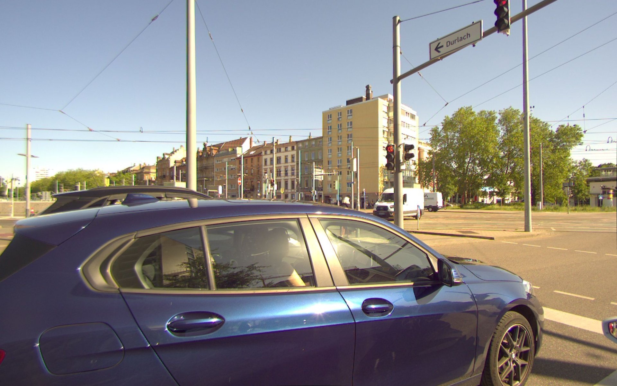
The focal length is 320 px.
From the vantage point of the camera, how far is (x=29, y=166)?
25.2m

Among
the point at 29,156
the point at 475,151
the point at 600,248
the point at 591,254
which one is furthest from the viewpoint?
the point at 475,151

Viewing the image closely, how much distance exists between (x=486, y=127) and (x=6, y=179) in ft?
218

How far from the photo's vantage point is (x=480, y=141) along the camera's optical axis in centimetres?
6168

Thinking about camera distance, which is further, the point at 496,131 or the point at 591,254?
the point at 496,131

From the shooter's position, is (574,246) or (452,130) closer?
(574,246)

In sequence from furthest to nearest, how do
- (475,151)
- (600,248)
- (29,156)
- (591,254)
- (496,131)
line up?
(496,131) → (475,151) → (29,156) → (600,248) → (591,254)

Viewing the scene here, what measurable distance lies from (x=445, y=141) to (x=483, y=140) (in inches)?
488

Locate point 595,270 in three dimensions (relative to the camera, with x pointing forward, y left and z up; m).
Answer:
(6.63, -5.97, -1.52)

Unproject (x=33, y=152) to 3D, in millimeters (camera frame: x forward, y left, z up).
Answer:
(25535, 22396, 3275)

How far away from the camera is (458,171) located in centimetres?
6365

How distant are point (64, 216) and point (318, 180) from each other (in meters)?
78.5

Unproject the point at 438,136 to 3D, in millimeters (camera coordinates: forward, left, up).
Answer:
(70185, -28321, 12556)

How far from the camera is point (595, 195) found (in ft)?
224

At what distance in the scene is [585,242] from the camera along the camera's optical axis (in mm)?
10841

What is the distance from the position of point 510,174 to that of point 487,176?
12.7m

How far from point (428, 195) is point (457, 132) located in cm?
2723

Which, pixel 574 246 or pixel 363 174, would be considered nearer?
pixel 574 246

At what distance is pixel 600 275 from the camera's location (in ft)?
20.3

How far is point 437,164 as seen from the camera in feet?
212

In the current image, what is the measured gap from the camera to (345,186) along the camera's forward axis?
241 ft

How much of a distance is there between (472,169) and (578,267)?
214 ft

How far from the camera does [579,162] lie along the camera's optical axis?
64.6 meters
